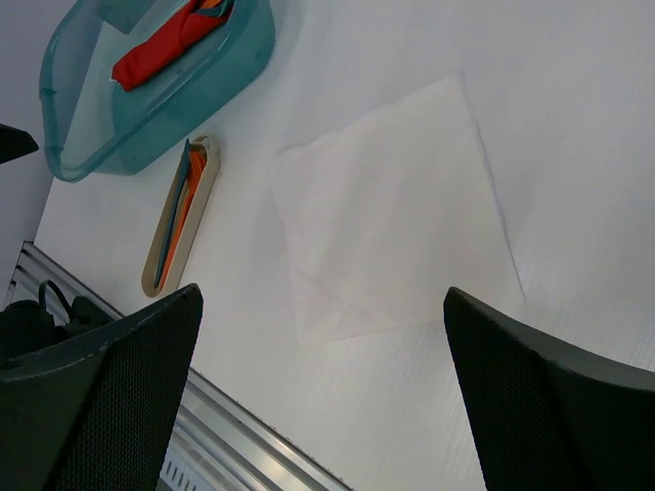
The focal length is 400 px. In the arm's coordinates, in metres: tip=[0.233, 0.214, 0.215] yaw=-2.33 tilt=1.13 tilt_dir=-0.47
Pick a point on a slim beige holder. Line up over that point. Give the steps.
Slim beige holder: at (206, 142)
Spot straight below the gripper: (453, 306)
Error right in the image ≈ -0.274 m
Error up in the image ≈ 0.192 m
Image right, in the arm's axes = (cos(yaw), sin(yaw)) = (cos(-2.33), sin(-2.33)) = (-0.688, -0.725)
Image up, in the arm's axes = (-sin(yaw), cos(yaw)) = (0.725, -0.688)
Move = error right × image right + error up × image up = -0.274 × (-0.688, -0.725) + 0.192 × (0.725, -0.688) = (0.328, 0.067) m
New position = tip + move = (0.233, 0.214) + (0.328, 0.067) = (0.561, 0.281) m
Distance to move = √(0.328² + 0.067²) = 0.335 m
Already lined up (within 0.02 m)? 0.335 ≥ 0.02, so no
